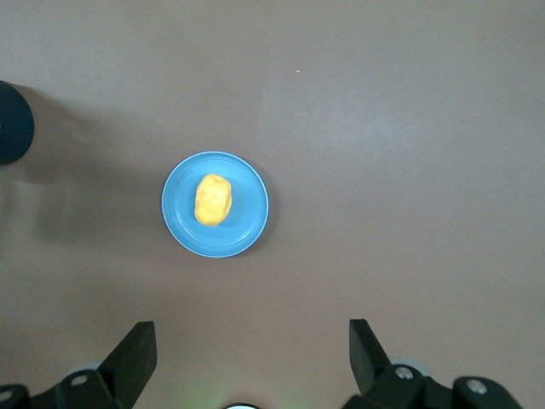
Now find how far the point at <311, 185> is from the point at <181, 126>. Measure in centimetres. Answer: ~26.3 centimetres
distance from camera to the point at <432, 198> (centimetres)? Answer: Estimated at 60.7 centimetres.
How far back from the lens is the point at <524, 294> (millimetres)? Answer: Approximately 628 millimetres.
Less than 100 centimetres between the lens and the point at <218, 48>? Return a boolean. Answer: true
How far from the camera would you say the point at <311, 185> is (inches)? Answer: Roughly 24.2 inches from the viewpoint.
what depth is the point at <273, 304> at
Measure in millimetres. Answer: Roughly 658 millimetres from the viewpoint.
